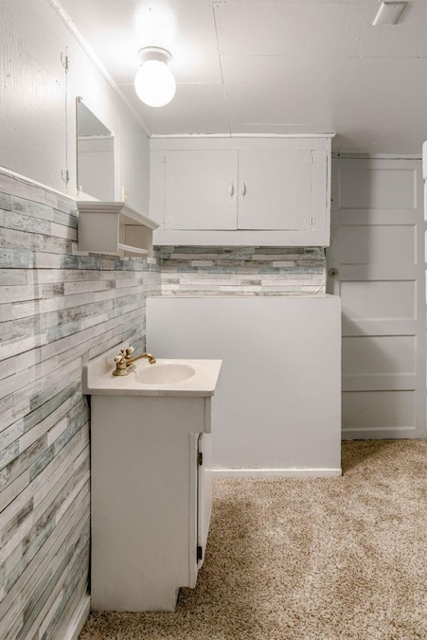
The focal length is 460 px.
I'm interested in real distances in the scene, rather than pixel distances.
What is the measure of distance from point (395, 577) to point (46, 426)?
1647 millimetres

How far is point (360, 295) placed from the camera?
368 cm

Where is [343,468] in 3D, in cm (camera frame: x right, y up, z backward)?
(91, -102, -323)

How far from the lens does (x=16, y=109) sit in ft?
4.35

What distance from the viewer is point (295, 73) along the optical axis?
2.06 m

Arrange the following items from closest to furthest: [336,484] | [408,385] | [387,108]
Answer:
[387,108]
[336,484]
[408,385]

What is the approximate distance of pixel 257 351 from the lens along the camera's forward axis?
3.12 metres

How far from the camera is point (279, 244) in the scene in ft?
10.6

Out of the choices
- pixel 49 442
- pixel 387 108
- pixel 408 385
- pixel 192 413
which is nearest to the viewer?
pixel 49 442

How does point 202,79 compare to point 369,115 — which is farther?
point 369,115

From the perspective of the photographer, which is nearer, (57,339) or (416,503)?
(57,339)

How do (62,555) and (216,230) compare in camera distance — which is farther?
(216,230)

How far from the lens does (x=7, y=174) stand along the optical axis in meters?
1.29

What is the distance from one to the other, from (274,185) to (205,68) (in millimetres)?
1213

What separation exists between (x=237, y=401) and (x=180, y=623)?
1.42m

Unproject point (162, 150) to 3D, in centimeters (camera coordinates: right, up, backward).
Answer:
(-36, 122, -318)

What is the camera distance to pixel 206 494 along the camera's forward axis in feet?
7.31

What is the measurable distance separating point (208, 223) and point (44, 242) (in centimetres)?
182

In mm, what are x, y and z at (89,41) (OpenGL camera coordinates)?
(-512, 1156, -1825)

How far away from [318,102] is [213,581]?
8.10ft

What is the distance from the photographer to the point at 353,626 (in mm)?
1824

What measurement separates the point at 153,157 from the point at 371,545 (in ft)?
8.92

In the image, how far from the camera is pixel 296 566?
218 cm
